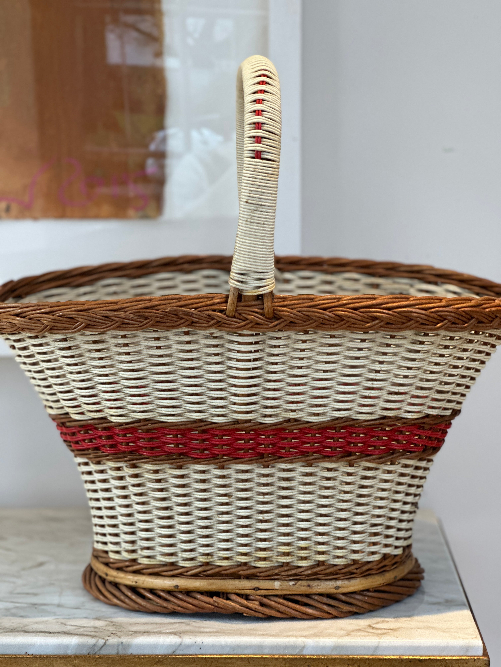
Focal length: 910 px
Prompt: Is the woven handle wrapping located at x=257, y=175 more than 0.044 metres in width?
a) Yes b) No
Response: b

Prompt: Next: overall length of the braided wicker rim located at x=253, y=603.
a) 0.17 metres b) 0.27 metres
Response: b

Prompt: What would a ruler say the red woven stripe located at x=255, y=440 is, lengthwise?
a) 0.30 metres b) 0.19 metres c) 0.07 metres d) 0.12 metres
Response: a

